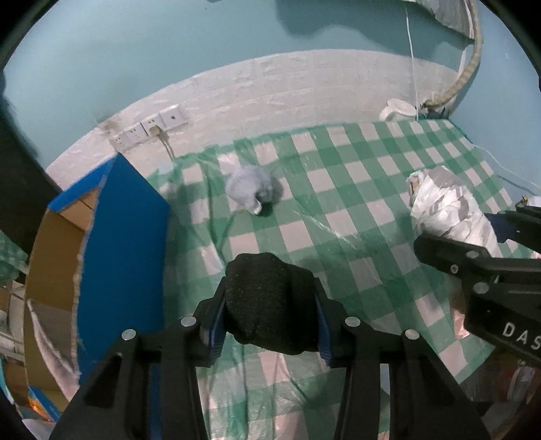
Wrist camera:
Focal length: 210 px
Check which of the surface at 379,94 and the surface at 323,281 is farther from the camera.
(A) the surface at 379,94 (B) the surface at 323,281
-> A
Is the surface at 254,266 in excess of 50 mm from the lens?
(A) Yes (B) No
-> A
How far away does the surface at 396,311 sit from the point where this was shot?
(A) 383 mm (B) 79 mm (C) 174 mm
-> C
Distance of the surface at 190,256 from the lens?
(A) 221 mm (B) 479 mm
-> A
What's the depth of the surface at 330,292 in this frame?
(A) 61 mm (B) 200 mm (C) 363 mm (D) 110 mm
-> B
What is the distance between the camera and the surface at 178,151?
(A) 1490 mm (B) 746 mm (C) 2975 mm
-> B
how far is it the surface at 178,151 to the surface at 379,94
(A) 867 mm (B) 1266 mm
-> A
